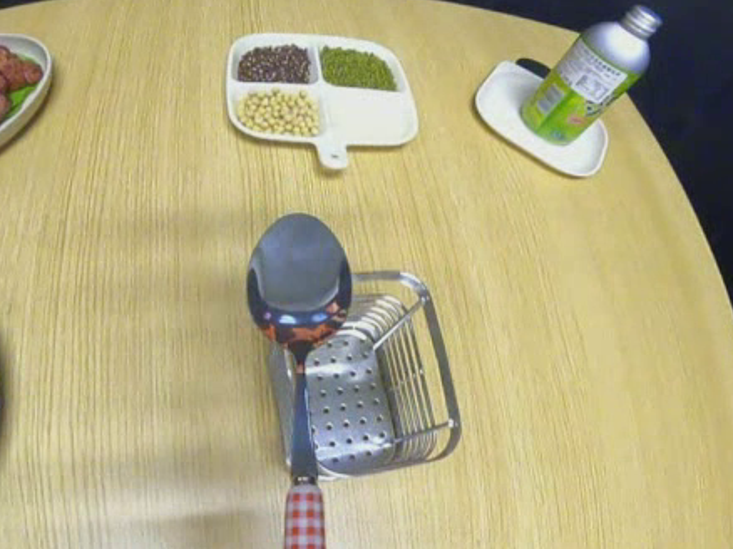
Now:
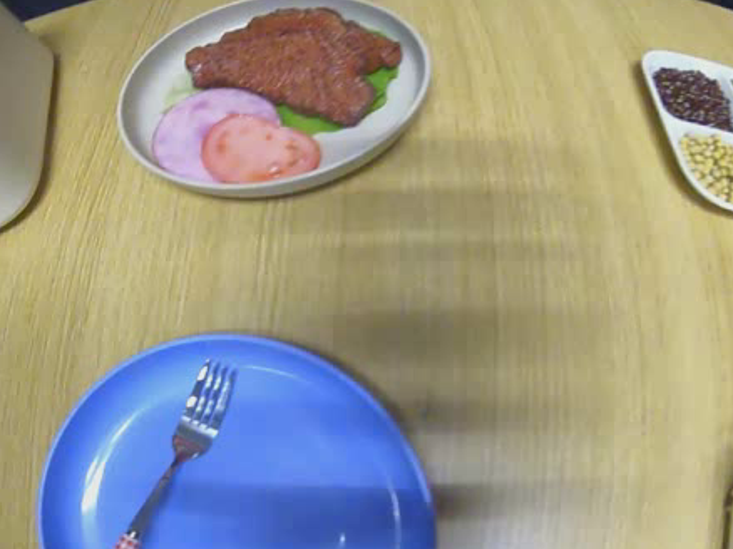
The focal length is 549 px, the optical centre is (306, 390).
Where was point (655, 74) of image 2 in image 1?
[244, 53]
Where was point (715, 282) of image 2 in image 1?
[255, 194]
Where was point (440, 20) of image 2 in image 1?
[91, 41]
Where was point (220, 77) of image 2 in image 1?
out of view
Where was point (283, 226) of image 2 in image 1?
out of view
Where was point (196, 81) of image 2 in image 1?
out of view
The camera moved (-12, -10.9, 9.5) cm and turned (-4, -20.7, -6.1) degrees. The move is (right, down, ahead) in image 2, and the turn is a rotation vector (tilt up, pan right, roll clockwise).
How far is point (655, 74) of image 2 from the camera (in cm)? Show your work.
In image 1: (244, 53)
Lens distortion: too large to triangulate
Depth by eye ≈ 25.6 cm
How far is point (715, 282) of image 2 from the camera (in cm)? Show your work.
In image 1: (255, 194)
Lens distortion: too large to triangulate
Depth by eye ≈ 24.0 cm
